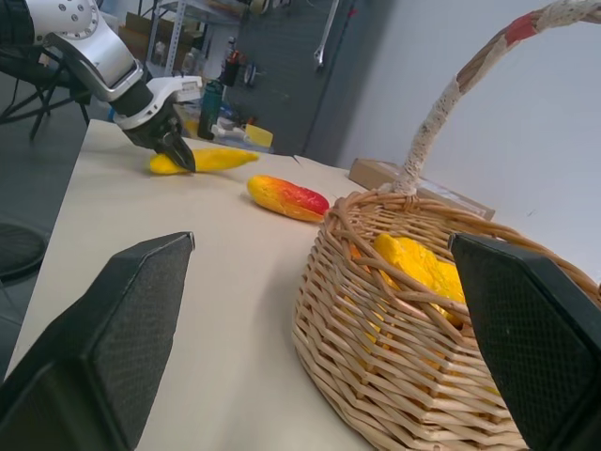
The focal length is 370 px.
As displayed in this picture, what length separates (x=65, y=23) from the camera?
1.095 ft

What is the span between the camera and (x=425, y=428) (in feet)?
0.61

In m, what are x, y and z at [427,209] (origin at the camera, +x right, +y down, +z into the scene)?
(0.122, -0.013, 0.341)

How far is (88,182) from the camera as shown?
1.301 feet

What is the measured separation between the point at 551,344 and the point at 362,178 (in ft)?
2.43

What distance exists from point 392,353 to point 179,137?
36.8 centimetres

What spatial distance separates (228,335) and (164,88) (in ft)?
1.02

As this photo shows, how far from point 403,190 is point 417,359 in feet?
0.59

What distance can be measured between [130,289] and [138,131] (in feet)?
1.33

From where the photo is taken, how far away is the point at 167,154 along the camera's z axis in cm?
45.2

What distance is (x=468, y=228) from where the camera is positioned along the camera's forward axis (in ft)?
1.10

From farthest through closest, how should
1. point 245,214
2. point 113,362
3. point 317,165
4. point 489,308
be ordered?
point 317,165 → point 245,214 → point 489,308 → point 113,362

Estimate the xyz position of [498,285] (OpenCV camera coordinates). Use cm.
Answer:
(4.3, 1.3, 7.9)

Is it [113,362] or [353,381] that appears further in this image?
[353,381]

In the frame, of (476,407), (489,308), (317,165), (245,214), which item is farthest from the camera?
(317,165)

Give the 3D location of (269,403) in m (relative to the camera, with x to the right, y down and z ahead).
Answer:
(-0.015, 0.103, 0.212)

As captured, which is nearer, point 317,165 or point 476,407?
point 476,407

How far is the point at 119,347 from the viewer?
0.06m

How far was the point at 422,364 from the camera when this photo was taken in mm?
179

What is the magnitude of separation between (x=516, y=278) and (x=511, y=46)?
0.749ft

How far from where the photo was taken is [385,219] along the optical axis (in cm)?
33.6

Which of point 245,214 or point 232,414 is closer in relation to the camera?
point 232,414

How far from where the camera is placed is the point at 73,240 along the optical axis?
11.61 inches
